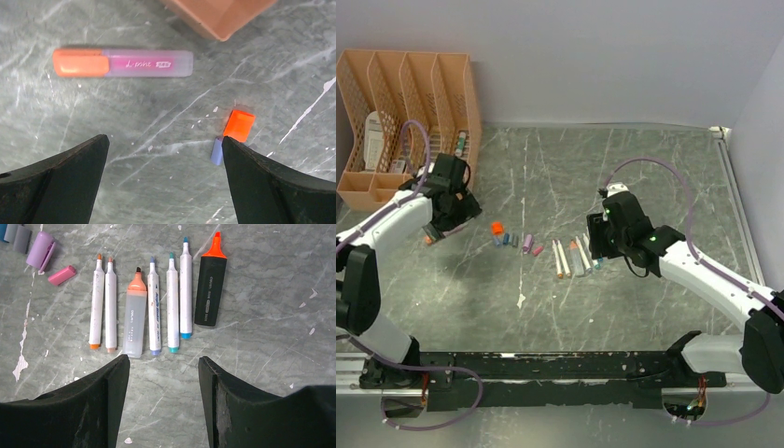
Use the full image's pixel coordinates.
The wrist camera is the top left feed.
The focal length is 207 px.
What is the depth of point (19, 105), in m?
0.187
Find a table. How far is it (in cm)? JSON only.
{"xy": [29, 120], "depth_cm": 19.4}
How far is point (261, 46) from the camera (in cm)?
20.3
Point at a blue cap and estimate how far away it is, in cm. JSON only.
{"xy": [217, 150], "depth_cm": 23.6}
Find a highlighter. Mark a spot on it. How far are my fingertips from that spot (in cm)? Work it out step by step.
Where the fingertips would meet: pixel (164, 140), depth ≈ 14.9 cm
Highlighter: pixel (149, 63), depth ≈ 17.7 cm
Forward = object depth - fingertip depth = 17.7 - 14.9 = 2.8 cm
Right of the fingertips ≈ -1.5 cm
Down from the fingertips ≈ -6.2 cm
Straight-line distance = sqrt(forward^2 + right^2 + down^2) = sqrt(2.8^2 + (-1.5)^2 + (-6.2)^2) = 7.0 cm
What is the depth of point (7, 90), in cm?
18.1
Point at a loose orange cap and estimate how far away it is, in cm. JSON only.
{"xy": [238, 125], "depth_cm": 22.2}
